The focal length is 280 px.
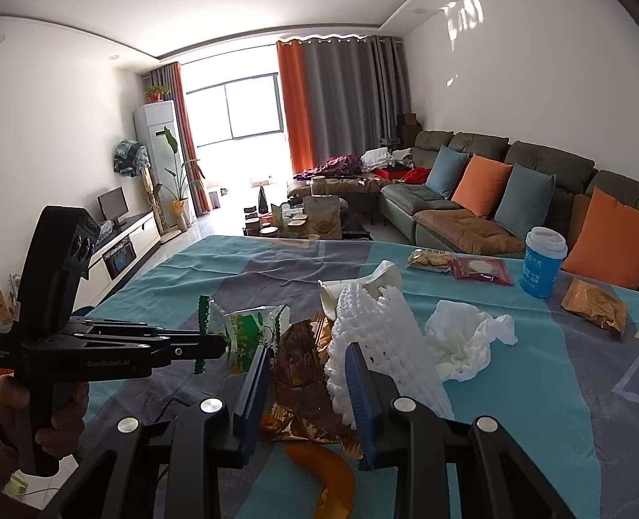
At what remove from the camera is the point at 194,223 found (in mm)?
3392

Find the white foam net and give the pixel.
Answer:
(377, 329)

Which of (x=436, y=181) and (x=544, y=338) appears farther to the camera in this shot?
(x=436, y=181)

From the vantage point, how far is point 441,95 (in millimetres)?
2539

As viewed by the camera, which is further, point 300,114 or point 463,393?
point 300,114

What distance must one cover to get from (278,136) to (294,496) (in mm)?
4351

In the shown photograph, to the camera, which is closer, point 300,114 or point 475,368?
point 475,368

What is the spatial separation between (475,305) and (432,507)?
0.942ft

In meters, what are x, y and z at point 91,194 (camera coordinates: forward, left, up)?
(2.005, 2.181, 0.694)

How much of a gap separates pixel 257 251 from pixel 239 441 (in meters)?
0.410

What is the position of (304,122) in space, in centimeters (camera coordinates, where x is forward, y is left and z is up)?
(338.5, 17.3, 180.9)

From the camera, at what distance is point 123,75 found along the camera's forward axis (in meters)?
2.336

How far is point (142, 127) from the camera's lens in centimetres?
272.4

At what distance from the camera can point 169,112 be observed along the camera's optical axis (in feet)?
9.319

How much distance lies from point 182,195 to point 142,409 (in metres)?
3.560

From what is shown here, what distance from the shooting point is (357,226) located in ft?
4.675

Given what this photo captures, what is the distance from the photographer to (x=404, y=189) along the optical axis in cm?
209.0

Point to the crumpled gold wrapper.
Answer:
(299, 361)

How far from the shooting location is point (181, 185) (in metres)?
3.192
